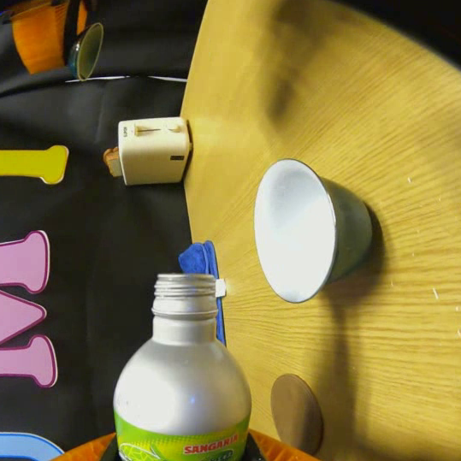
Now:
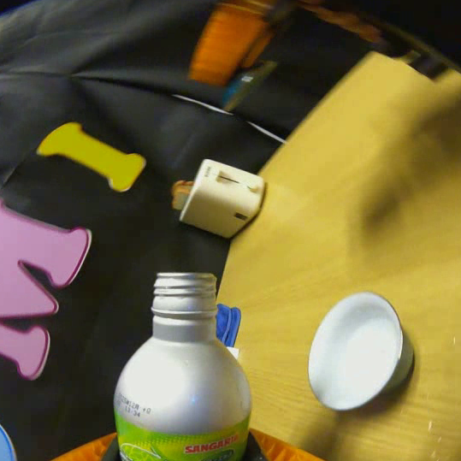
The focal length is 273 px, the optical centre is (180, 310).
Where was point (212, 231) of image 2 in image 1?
[161, 181]
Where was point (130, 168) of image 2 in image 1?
[56, 160]
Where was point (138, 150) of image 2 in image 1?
[56, 141]
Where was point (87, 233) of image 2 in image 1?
[42, 234]
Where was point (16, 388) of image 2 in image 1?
[42, 400]
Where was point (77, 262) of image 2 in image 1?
[44, 263]
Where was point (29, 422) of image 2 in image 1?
[66, 426]
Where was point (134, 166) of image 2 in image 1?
[59, 156]
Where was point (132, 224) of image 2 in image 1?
[81, 207]
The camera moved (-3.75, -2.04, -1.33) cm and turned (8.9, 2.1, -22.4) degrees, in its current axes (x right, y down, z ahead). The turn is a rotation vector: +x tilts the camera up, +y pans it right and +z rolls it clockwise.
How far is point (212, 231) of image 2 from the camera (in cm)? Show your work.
Same point in image 1: (161, 181)
Lens distortion: too large to triangulate
Depth: about 65.5 cm
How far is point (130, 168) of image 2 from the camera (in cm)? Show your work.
Same point in image 1: (56, 160)
Lens distortion: too large to triangulate
Depth: about 61.5 cm
